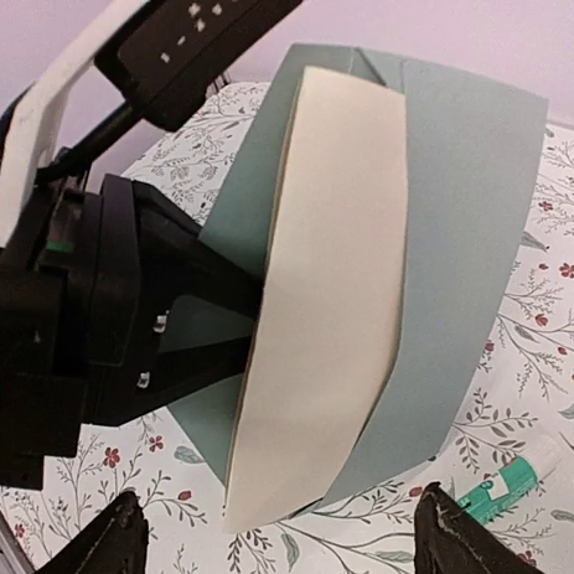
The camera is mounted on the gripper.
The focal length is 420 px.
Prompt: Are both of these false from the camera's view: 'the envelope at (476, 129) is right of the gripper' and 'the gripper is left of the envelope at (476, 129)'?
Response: No.

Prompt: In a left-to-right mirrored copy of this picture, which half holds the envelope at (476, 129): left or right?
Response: Left.

